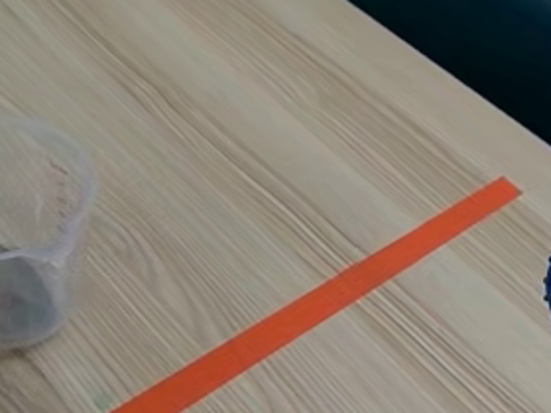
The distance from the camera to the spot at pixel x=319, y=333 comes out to 42.1 cm.
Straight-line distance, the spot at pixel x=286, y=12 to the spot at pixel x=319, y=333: 32.1 cm.
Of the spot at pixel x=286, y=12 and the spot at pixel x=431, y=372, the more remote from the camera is the spot at pixel x=286, y=12.
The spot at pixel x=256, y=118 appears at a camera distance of 54.3 cm.
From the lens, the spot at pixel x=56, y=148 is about 38.4 cm away.
